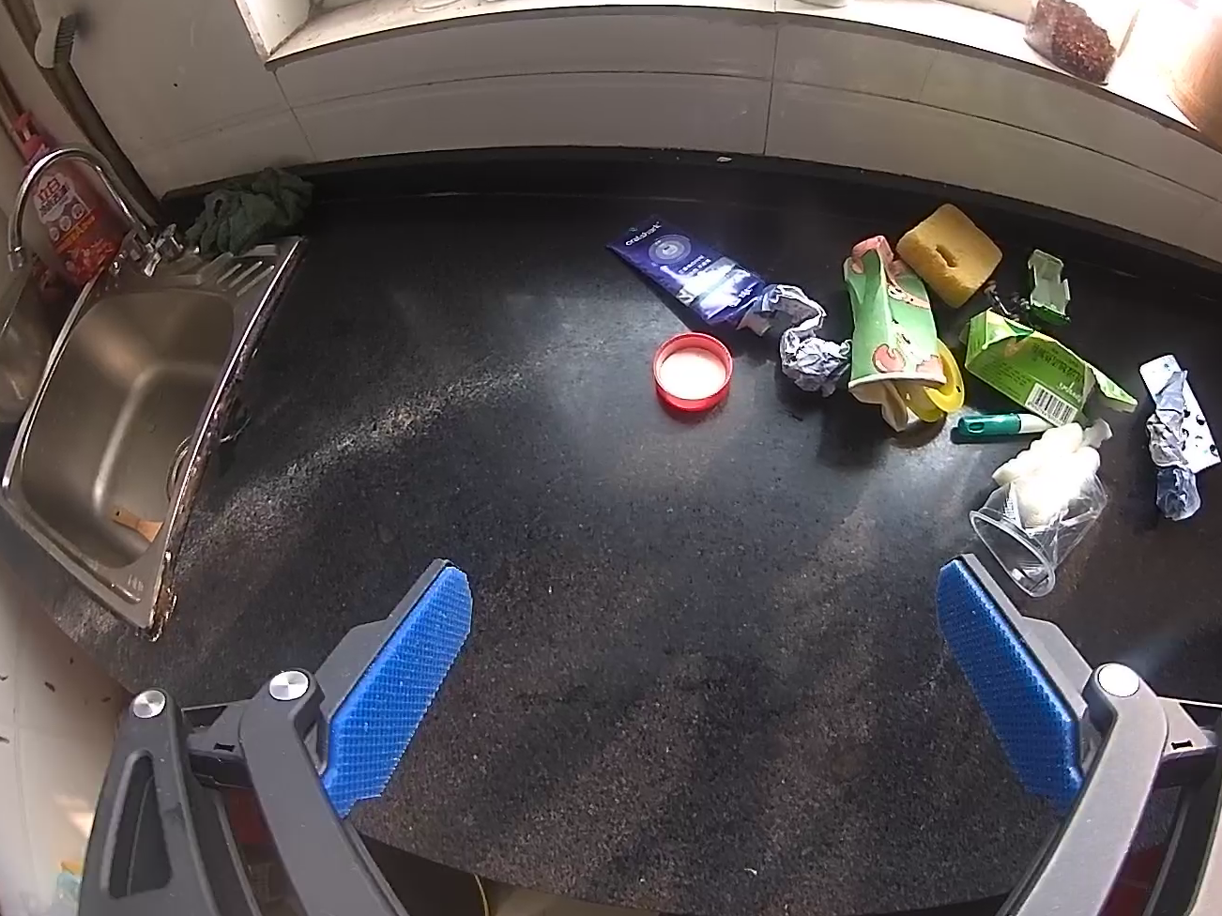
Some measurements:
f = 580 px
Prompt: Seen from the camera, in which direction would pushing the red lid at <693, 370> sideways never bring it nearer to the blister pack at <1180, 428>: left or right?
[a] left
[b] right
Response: a

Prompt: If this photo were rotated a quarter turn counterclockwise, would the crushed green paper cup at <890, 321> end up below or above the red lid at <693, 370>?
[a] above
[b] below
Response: a

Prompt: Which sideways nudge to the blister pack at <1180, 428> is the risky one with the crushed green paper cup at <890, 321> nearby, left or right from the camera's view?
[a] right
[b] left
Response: b

